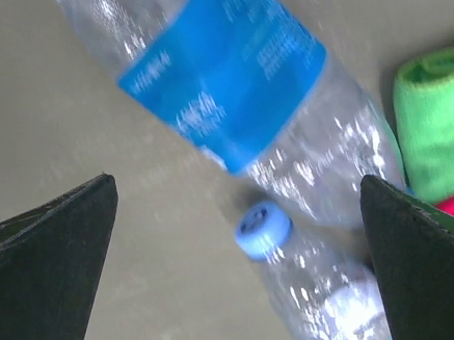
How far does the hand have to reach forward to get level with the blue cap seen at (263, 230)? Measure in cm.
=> 1.9
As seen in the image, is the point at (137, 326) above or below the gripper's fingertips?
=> below
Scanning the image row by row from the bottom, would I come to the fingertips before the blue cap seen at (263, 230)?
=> no
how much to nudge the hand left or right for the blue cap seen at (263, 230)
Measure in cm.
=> 1.2 right
